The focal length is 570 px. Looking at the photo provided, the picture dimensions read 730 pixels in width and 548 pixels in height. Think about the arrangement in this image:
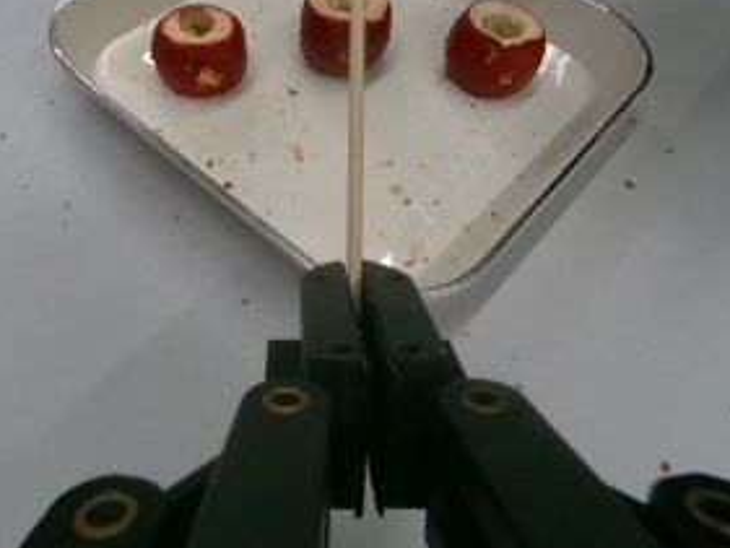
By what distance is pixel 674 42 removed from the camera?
23.4 cm

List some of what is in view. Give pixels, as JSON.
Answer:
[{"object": "thin wooden skewer", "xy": [354, 123]}, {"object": "white tray", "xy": [136, 102]}]

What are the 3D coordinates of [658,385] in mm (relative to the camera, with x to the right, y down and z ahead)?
(73, 28, 152)

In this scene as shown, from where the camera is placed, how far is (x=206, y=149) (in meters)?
0.163

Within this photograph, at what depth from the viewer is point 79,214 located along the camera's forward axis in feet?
0.483

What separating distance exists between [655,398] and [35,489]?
148 millimetres

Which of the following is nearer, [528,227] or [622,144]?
[528,227]

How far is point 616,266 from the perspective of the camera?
170 mm

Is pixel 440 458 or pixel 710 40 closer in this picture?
pixel 440 458

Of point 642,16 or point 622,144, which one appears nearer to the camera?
point 622,144

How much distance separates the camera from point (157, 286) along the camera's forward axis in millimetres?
140

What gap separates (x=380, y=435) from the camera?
0.078 meters

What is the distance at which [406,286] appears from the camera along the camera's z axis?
0.303 feet

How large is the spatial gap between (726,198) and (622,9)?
9.7 cm

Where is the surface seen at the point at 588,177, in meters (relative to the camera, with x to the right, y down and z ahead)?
(0.069, -0.030, 0.187)

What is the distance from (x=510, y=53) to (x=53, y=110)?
14.2 centimetres

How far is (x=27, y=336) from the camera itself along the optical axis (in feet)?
0.418

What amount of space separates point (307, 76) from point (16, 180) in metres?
0.096
